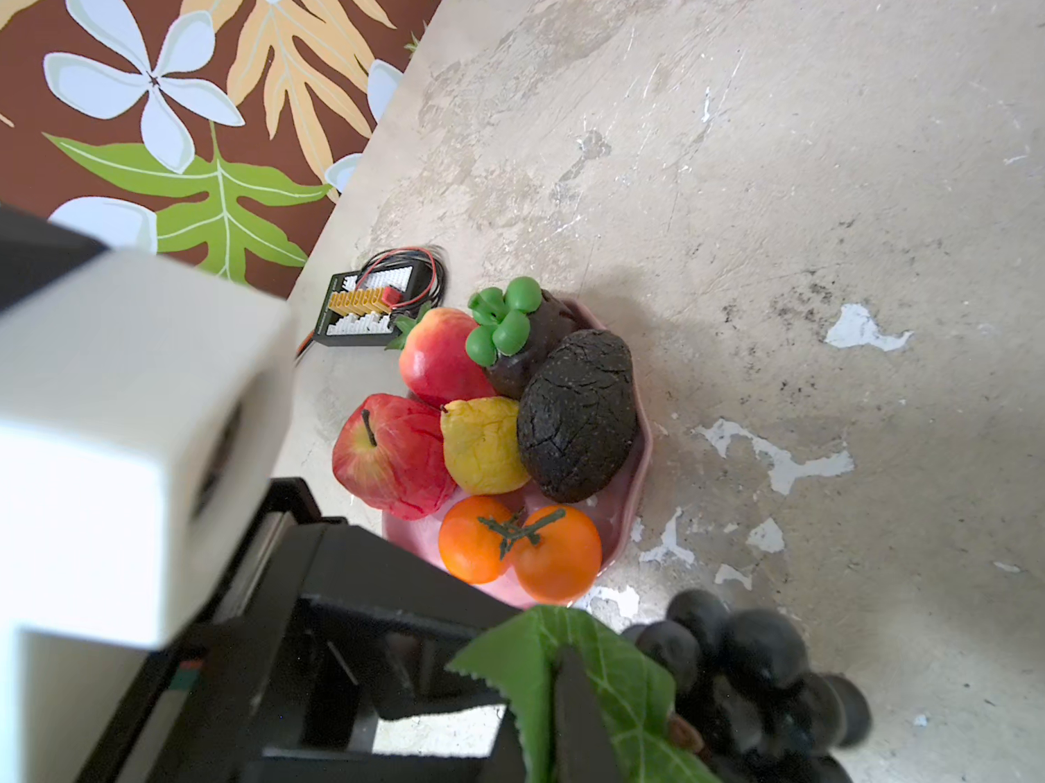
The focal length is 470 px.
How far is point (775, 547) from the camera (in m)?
0.21
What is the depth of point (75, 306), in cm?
4.6
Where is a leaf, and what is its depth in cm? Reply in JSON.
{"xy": [215, 222], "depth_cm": 52.6}
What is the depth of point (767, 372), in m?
0.23
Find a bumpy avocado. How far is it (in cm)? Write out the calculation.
Position in the image: (575, 407)
Endpoints: (517, 422), (636, 410)
Size in the image = √((636 − 517)² + (422 − 410)²) = 120 px
True size ≈ 5.7 cm
Distance from the camera = focal length × true size ÷ size in the image = 470 × 5.7 ÷ 120 = 22.3 cm
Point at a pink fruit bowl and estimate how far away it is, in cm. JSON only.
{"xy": [612, 508], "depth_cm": 24.3}
